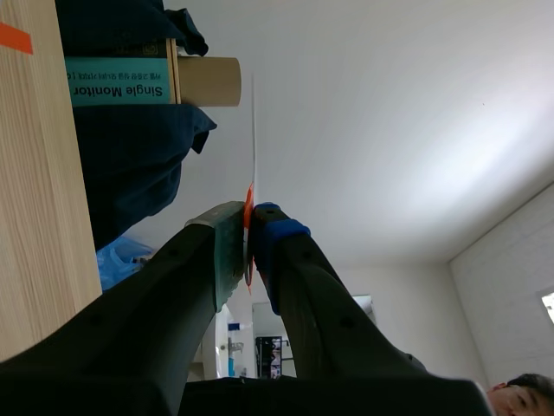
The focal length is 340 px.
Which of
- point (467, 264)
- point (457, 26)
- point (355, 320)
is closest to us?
point (355, 320)

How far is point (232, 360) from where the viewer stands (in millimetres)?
2245

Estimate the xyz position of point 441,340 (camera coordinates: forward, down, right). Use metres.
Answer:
(2.273, 0.909, 1.076)

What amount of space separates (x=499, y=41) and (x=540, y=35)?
10.7cm

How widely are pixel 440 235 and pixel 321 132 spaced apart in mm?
1200

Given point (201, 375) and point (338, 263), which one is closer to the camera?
point (201, 375)

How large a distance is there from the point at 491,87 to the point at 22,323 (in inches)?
50.92

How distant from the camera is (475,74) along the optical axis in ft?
3.398

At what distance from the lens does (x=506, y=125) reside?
48.30 inches

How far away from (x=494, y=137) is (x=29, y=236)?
4.777ft

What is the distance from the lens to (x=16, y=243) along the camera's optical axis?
0.299 m

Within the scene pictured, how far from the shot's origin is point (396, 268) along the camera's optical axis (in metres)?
2.474

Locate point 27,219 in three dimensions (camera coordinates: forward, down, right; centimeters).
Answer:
(31.5, 1.3, -24.1)

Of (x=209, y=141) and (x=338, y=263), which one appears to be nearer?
(x=209, y=141)

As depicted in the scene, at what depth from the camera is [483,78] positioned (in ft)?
3.443

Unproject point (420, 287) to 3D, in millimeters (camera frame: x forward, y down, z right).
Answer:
(2415, 582, 989)

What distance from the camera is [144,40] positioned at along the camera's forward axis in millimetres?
456

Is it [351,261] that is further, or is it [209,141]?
[351,261]

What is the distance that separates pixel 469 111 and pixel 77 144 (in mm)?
1203

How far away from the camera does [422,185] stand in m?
1.557

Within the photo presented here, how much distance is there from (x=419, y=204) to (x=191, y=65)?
1.457 meters

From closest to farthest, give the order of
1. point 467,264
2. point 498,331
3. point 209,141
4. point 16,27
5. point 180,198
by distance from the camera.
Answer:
1. point 16,27
2. point 209,141
3. point 180,198
4. point 498,331
5. point 467,264

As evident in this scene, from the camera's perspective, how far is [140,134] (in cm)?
47.6
